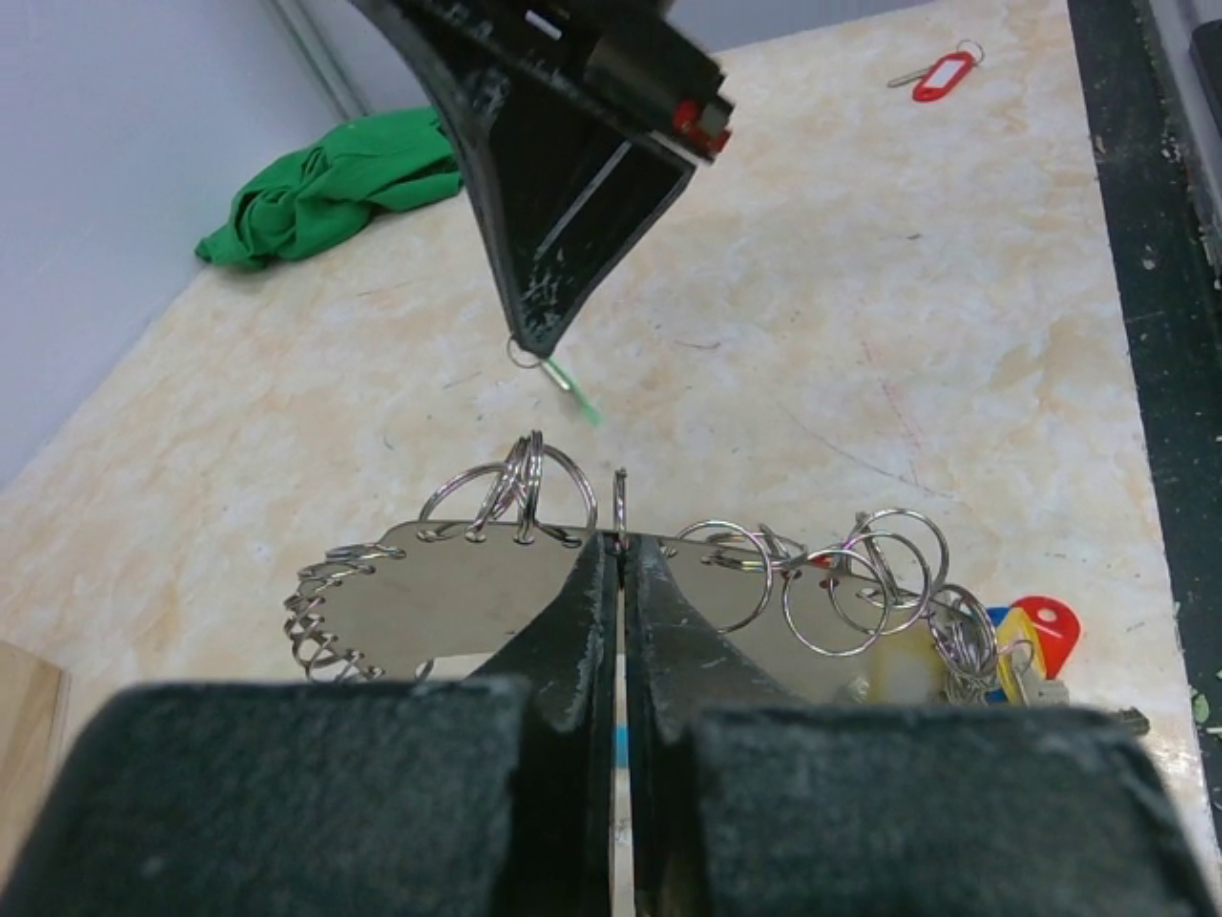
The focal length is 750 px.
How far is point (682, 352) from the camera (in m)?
0.389
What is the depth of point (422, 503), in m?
0.382
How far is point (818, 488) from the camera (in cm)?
30.8
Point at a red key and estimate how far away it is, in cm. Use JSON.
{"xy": [1058, 629], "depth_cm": 24.1}
